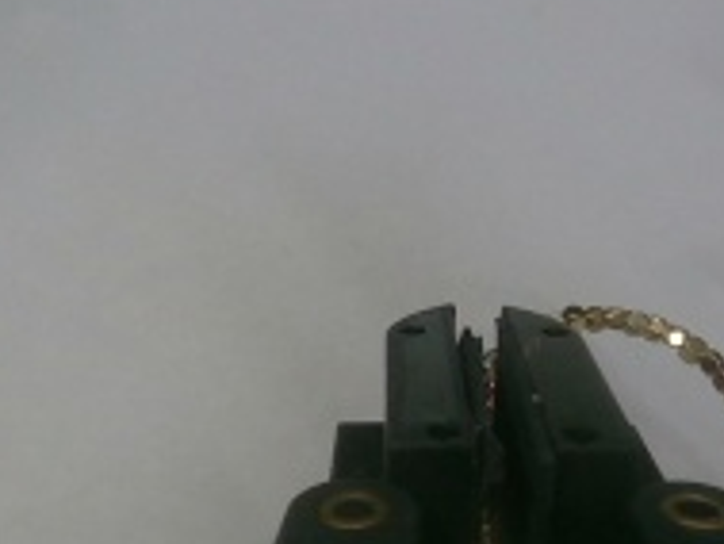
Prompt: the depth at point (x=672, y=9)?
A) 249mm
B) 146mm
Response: A)

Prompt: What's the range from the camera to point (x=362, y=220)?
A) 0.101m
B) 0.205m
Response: B)

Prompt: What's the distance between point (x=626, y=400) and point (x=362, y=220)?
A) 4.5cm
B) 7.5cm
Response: B)

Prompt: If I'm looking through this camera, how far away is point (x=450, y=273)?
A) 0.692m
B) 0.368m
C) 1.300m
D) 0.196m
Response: D)

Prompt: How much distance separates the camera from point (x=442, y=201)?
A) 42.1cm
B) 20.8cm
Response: B)

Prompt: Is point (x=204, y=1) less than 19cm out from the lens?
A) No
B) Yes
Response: A)

